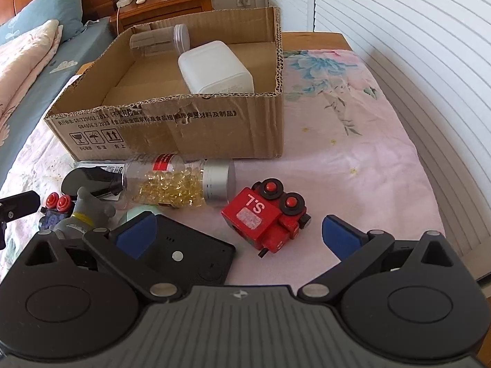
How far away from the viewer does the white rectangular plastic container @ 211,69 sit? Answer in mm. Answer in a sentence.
The distance from the camera to the white rectangular plastic container @ 211,69 is 261 mm.
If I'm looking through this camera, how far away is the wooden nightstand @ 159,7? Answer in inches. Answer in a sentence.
The camera sees the wooden nightstand @ 159,7 at a depth of 37.9 in.
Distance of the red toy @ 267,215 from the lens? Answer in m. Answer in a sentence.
The red toy @ 267,215 appears at a camera distance of 0.182 m.
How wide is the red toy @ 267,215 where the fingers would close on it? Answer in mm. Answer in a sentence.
The width of the red toy @ 267,215 is 54 mm.
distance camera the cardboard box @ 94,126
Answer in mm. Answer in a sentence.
In camera coordinates, the cardboard box @ 94,126 has a depth of 225 mm.
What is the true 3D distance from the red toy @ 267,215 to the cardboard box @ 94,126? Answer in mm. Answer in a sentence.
The distance separating the red toy @ 267,215 and the cardboard box @ 94,126 is roughly 184 mm.
